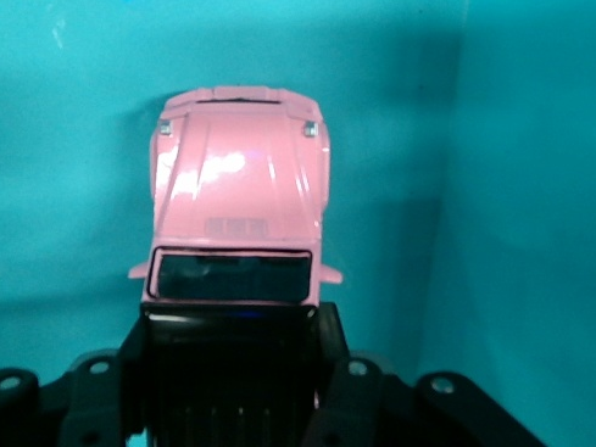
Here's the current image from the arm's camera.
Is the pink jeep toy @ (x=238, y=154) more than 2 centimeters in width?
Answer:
Yes.
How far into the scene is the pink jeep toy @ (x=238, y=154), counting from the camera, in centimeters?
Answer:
14.2 centimeters or so.
